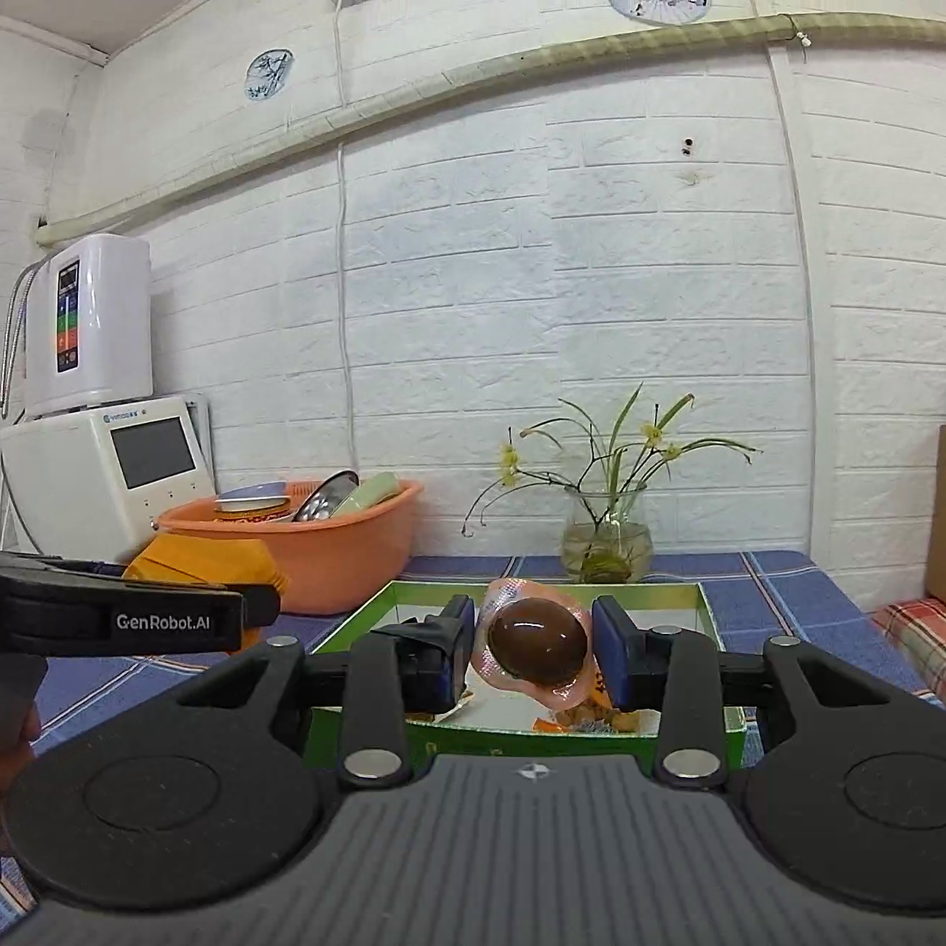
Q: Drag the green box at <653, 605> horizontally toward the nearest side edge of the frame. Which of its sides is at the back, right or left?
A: Left.
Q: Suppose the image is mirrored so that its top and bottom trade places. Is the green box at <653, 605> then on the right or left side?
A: Right.
